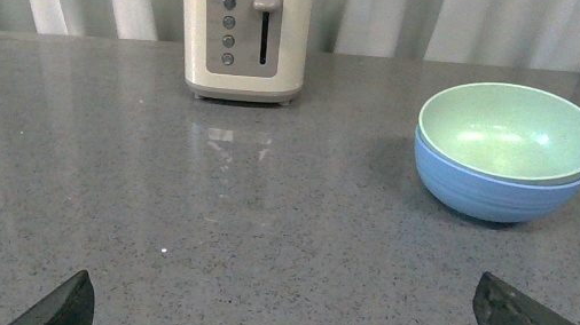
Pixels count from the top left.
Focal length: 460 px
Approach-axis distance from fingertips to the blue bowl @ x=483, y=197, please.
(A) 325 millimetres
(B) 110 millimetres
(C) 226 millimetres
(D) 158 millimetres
(C)
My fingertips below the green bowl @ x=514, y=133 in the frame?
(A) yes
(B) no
(A)
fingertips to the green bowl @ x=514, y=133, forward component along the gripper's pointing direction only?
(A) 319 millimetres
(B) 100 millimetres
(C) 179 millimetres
(A)
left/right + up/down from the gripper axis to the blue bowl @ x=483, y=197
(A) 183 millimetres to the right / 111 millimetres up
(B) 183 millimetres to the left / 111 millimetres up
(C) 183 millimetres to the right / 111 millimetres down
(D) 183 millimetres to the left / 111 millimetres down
(C)
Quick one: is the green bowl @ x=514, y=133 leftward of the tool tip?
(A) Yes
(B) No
(B)
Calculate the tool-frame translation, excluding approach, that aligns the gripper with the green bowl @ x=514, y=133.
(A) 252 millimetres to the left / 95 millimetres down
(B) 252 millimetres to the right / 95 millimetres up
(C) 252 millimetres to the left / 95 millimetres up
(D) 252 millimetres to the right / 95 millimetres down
(D)
